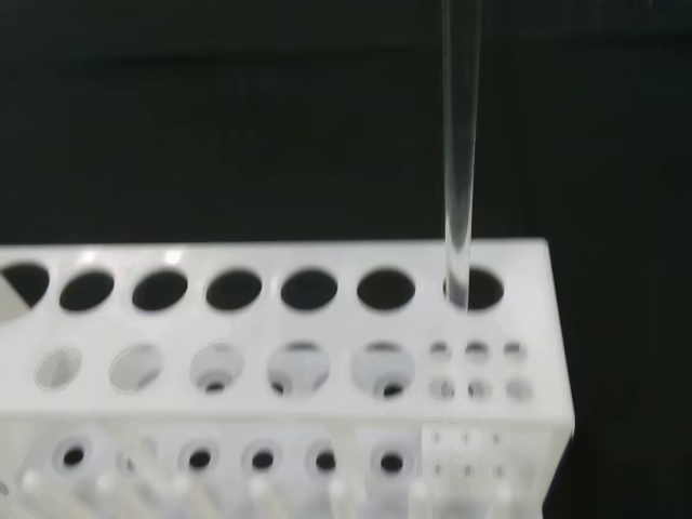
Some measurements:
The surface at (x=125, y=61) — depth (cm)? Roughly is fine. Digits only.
48
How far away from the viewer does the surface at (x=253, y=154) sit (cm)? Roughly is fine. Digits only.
41
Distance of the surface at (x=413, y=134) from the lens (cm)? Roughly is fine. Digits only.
40
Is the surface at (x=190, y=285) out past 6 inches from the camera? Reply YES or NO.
YES
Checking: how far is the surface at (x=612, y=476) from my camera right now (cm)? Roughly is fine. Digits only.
28
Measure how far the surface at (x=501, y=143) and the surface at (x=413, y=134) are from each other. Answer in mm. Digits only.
53
